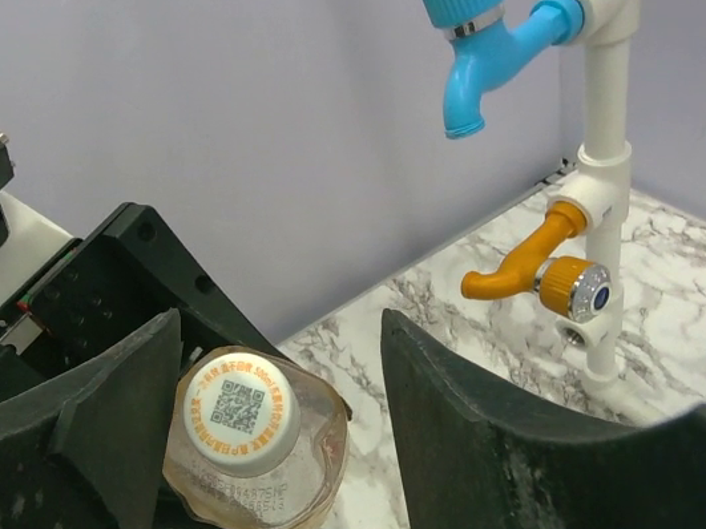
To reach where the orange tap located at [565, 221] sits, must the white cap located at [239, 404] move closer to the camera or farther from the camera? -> farther
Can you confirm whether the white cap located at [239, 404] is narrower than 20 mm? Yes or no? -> No.
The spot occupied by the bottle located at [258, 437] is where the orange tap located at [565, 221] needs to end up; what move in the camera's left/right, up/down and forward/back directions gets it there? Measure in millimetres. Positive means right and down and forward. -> -198, 70, -234
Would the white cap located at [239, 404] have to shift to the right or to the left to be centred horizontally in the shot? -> right
